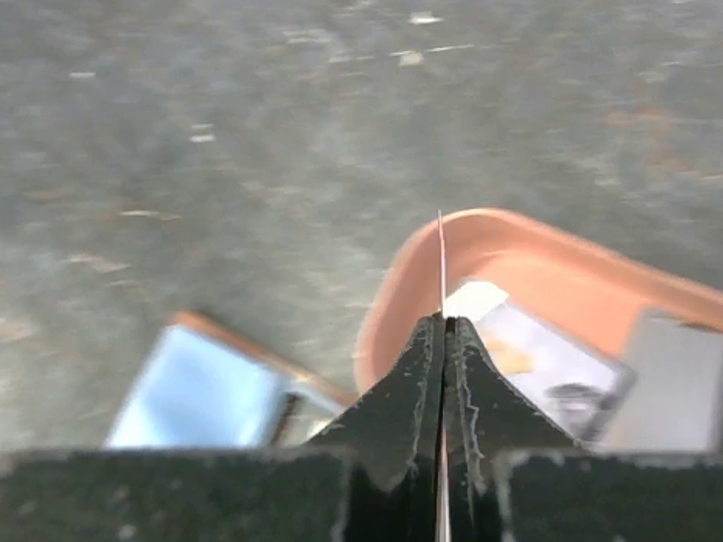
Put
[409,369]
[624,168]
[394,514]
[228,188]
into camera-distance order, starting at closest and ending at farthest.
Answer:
[394,514], [409,369], [624,168], [228,188]

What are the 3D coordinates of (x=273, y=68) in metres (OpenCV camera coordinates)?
(-0.049, -0.117, 0.393)

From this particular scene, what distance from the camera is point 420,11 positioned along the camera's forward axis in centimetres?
36.4

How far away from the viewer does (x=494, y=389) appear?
0.098 metres

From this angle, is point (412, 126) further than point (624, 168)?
Yes

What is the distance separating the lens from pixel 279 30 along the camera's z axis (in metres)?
0.397

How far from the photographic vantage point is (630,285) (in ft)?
0.902

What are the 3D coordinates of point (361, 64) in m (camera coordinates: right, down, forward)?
(0.001, -0.115, 0.371)

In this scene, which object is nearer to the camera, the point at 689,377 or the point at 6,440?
the point at 689,377

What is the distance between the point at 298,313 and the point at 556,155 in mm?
152

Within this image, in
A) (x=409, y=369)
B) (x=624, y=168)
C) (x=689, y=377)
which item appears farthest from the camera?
(x=624, y=168)

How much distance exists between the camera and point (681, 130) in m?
0.295

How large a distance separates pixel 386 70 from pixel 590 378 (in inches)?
7.73

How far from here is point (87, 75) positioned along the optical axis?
1.466 ft

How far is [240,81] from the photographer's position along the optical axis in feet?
1.311

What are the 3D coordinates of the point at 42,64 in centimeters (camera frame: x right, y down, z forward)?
(-20.6, -13.6, 46.5)

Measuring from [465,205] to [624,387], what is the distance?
11.6 cm

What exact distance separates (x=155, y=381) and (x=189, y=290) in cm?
5.9

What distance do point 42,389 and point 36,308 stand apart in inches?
1.89

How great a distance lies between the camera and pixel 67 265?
0.415m

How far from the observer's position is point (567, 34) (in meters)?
0.328

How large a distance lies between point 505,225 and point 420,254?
0.128 ft

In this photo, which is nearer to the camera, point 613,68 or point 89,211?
point 613,68
